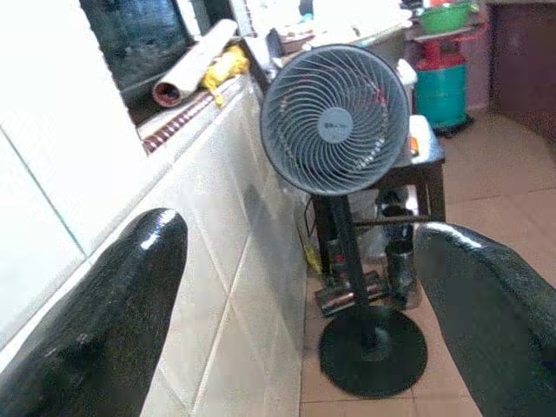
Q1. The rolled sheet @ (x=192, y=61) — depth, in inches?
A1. 24.2 in

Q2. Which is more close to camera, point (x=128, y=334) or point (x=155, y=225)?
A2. point (x=128, y=334)

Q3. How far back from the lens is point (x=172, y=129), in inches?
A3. 18.9 in

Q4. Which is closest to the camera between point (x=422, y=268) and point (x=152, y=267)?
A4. point (x=152, y=267)

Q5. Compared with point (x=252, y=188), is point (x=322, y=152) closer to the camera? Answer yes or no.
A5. yes

